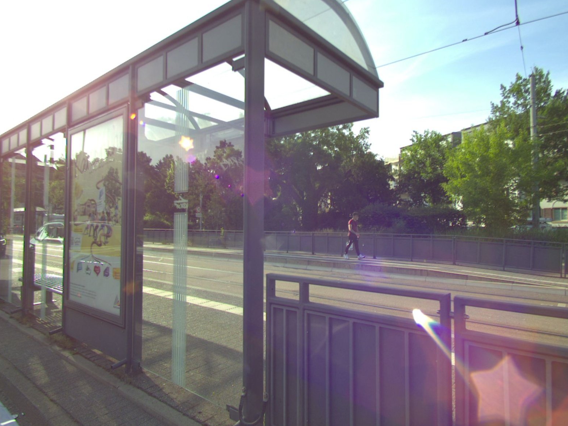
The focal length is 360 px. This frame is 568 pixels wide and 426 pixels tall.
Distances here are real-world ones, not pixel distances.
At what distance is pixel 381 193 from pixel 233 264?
19.9 meters

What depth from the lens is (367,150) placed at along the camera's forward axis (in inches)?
1636

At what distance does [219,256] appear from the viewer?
15590 millimetres

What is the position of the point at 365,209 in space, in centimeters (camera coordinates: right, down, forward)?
(614, -26, 2777)

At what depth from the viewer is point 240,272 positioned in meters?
11.9

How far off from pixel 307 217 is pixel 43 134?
2903 cm

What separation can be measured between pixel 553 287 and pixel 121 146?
377 inches

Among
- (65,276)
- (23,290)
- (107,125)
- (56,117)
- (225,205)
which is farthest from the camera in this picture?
(225,205)

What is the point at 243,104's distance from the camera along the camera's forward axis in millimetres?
2012

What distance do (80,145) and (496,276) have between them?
383 inches

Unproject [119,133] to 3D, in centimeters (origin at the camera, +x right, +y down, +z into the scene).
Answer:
(-143, -67, 308)

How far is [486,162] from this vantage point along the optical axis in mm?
22154

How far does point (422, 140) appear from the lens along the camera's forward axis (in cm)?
3307

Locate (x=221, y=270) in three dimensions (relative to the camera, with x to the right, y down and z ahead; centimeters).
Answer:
(-219, 196, 1266)

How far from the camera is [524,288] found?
28.8 ft

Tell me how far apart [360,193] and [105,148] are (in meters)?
29.3

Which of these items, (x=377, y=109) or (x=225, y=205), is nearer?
(x=377, y=109)

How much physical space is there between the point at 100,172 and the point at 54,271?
7.79 metres

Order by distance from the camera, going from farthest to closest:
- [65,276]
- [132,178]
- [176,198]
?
[65,276] > [132,178] > [176,198]

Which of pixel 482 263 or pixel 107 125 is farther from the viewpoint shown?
pixel 482 263

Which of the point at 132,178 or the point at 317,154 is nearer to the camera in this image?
the point at 132,178

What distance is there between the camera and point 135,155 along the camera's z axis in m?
2.91

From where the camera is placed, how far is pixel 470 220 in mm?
24754
